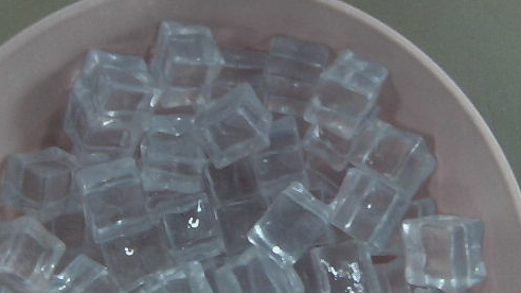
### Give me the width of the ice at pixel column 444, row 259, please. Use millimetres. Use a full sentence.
The span of the ice at pixel column 444, row 259 from edge to edge is 26 mm.

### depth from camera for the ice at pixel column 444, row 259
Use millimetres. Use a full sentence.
Along the camera's viewing axis, the ice at pixel column 444, row 259 is 176 mm out.

